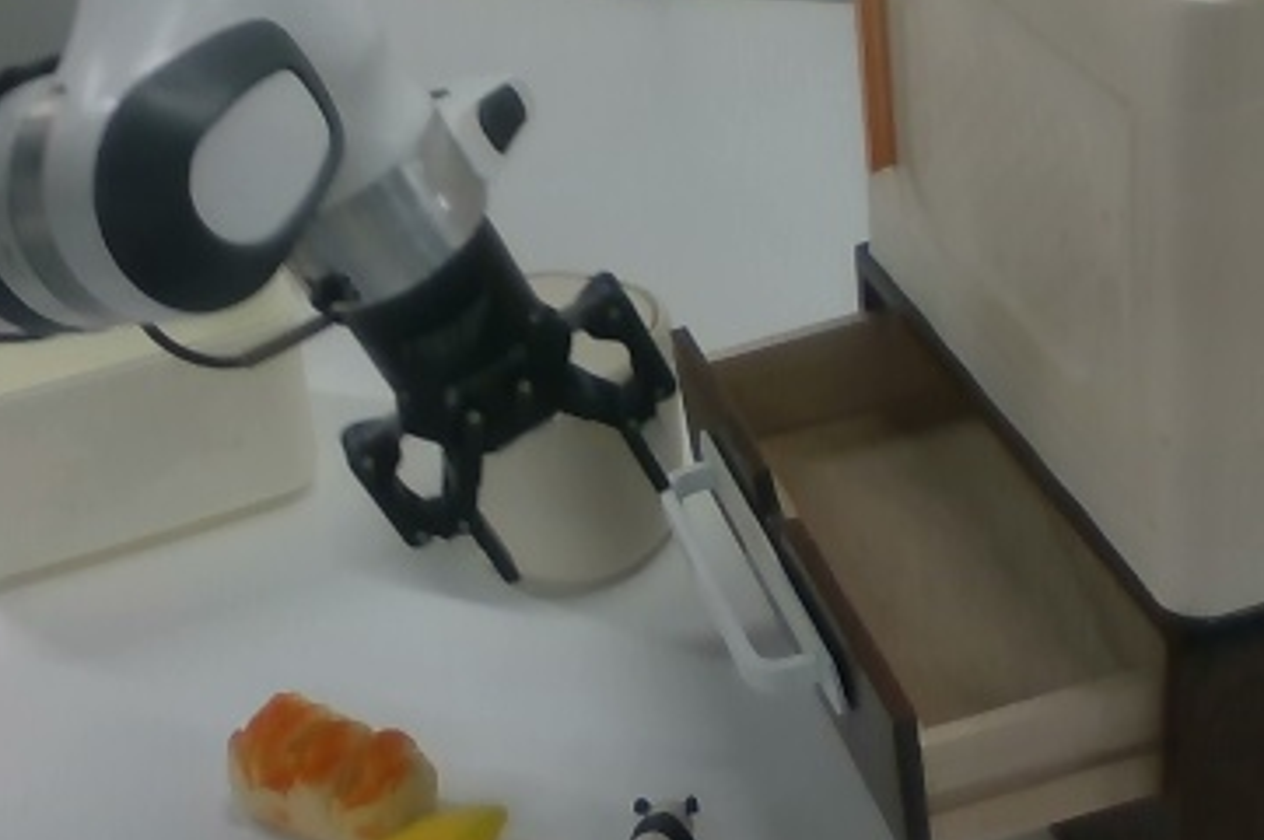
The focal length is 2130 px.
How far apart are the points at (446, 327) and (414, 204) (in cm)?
5.8
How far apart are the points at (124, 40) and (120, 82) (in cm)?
1.8
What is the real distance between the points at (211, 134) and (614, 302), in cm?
23.3
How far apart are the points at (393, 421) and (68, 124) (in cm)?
23.2
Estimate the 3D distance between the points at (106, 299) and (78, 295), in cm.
1.2
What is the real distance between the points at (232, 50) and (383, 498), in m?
0.242
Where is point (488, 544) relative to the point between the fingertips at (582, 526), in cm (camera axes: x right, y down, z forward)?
-4.2, 0.7, -2.3
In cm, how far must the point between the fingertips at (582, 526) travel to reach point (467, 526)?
6.1
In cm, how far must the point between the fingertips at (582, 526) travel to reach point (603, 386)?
6.9
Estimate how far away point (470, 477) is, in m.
0.925
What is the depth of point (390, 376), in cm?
88.6
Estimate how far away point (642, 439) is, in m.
0.952
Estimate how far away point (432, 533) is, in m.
0.940
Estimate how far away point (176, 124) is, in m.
0.722
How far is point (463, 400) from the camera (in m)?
0.911
